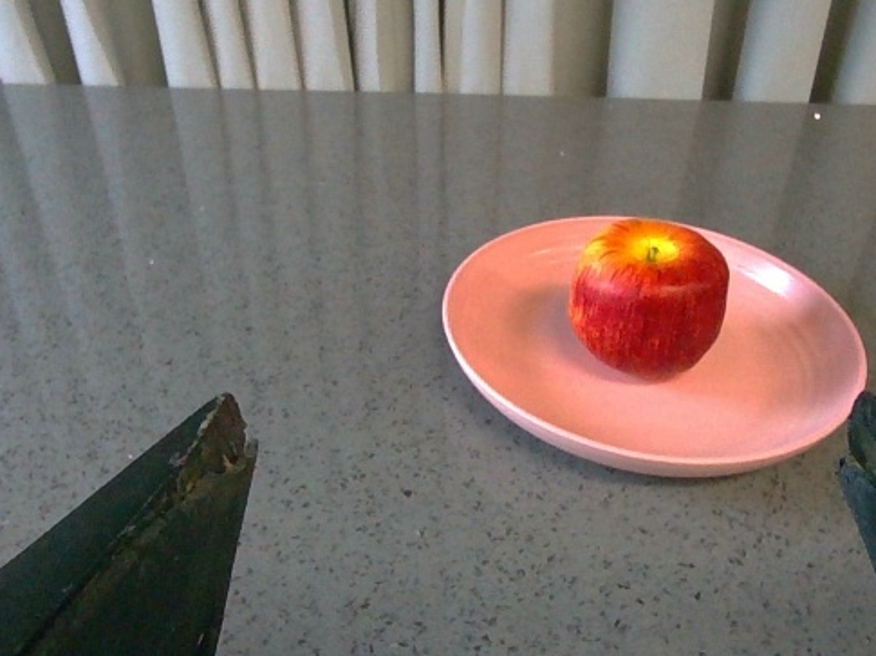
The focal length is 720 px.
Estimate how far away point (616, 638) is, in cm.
22.8
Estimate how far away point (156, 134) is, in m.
0.622
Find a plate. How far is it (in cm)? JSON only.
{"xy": [781, 378], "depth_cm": 33.3}
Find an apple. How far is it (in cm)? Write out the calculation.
Location: (652, 279)
Edge pixels: (572, 278), (723, 316)
Size in the image = √((723 - 572)² + (316 - 278)²) = 156 px
Physical size ≈ 6.7 cm
Distance from the camera = focal length · physical size / size in the image = 720 · 6.7 / 156 = 30.9 cm
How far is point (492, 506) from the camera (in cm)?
27.3
